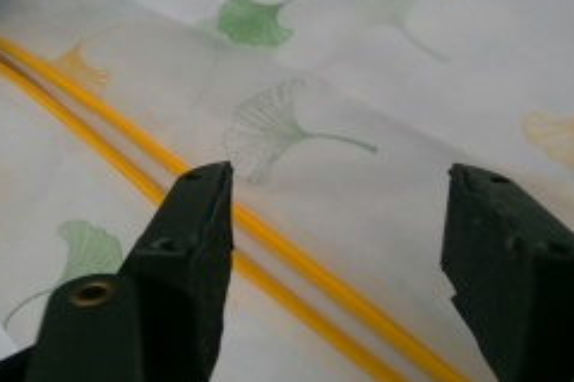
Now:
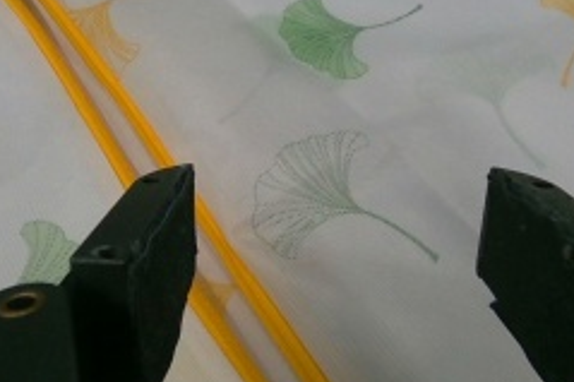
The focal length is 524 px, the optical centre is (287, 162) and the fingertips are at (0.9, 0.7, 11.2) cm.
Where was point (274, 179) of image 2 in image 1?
[237, 132]
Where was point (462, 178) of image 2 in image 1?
[383, 88]
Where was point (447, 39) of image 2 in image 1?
out of view
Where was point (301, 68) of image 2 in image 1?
[240, 49]
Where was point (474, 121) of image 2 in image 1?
[384, 43]
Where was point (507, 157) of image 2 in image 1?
[418, 62]
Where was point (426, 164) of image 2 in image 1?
[353, 86]
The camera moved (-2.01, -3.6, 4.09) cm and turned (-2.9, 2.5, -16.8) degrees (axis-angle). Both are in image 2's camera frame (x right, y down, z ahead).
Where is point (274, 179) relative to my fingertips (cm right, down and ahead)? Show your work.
Same point in image 1: (237, 132)
Lens distortion: small
With the camera's turn undone = (237, 132) rotated by (2.9, -2.5, 16.8) degrees = (229, 89)
Shift in y = 89 - 179 = -90 px
Pixels from centre = 89 - 162 = -73 px
Depth = (focal length × move down - pixels from centre × move ahead) / shift = (524 × (-3.6) - (-73) × 4.09) / (-90) = (-1886.4 - (-298.57)) / (-90) = -1587.83 / (-90) = 17.6 cm
Right of the camera = (x - centre x) × depth / focal length = (274 - 287) × 17.6 / 524 = -0.4 cm
Down from the camera = (y - centre y) × depth / focal length = (179 - 162) × 17.6 / 524 = 0.6 cm
Offset = (right, down, depth) - fingertips = (-0.4, 0.6, 17.6) - (0.9, 0.7, 11.2) = (-1.3, -0.1, 6.4) cm
Between the fingers? no
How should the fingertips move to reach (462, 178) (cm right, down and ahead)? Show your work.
Same point in image 1: (383, 88)
Lens distortion: small
With the camera's turn undone = (383, 88) rotated by (2.9, -2.5, 16.8) degrees = (382, 89)
Shift in y = 89 - 178 = -89 px
Pixels from centre = 89 - 162 = -73 px
Depth = (focal length × move down - pixels from centre × move ahead) / shift = (524 × (-3.6) - (-73) × 4.09) / (-89) = (-1886.4 - (-298.57)) / (-89) = -1587.83 / (-89) = 17.8 cm
Right of the camera = (x - centre x) × depth / focal length = (462 - 287) × 17.8 / 524 = 5.9 cm
Down from the camera = (y - centre y) × depth / focal length = (178 - 162) × 17.8 / 524 = 0.5 cm
Offset = (right, down, depth) - fingertips = (5.9, 0.5, 17.8) - (0.9, 0.7, 11.2) = (5.0, -0.2, 6.6) cm
Between the fingers? no
